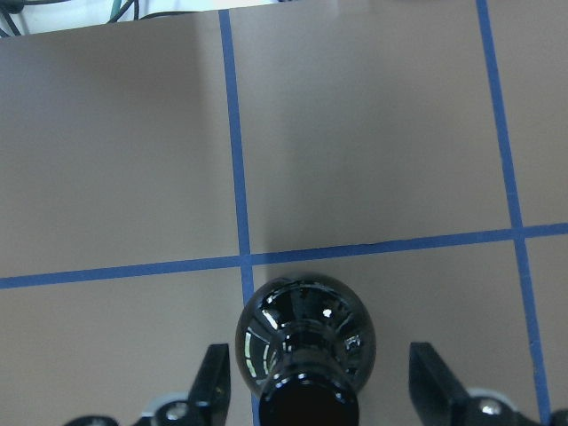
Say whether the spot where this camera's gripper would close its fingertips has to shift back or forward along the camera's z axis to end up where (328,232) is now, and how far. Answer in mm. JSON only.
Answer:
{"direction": "forward", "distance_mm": 208}

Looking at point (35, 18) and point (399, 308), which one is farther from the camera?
point (35, 18)

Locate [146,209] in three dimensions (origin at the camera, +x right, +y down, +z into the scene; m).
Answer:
(-0.130, -0.002, 0.377)

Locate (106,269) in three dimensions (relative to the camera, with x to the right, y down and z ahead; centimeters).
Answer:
(-16.4, 5.2, 37.2)

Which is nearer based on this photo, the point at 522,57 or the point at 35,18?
the point at 522,57

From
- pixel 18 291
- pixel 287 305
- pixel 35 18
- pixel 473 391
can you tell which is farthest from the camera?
pixel 35 18

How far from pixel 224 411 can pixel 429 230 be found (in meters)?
0.273

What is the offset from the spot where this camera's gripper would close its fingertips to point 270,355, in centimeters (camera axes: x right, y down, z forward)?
(-2.0, 0.5, 2.2)

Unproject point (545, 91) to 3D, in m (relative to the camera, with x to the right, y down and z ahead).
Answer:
(0.236, -0.110, 0.374)

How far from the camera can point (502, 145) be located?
37.0 cm

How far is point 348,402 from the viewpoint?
0.111 meters

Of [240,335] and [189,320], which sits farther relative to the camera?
[189,320]

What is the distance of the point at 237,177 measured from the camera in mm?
377

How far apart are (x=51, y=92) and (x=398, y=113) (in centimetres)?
33.0

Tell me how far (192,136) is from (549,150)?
326 mm

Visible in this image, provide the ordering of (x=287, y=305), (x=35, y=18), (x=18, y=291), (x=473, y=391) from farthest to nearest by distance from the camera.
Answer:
(x=35, y=18)
(x=18, y=291)
(x=473, y=391)
(x=287, y=305)

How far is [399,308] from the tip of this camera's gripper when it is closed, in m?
0.217

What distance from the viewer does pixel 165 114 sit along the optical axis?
0.387 meters

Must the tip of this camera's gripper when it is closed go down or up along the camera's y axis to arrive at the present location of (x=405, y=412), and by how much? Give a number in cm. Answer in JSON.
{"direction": "down", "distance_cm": 11.2}

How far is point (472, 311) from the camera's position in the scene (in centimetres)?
35.6

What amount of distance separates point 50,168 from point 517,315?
44.3cm

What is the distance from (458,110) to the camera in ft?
1.232

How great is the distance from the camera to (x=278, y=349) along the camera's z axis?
0.174 metres

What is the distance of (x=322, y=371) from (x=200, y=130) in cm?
30.7

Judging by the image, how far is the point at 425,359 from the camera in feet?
0.450

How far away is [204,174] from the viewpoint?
37.9 cm
